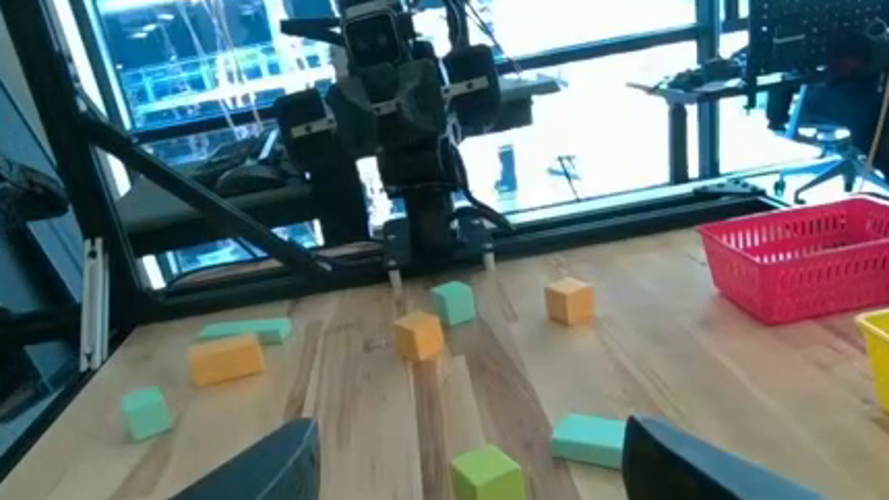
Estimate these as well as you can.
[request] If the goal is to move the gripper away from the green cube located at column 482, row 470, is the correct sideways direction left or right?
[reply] left
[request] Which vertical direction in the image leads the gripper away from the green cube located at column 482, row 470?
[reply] up
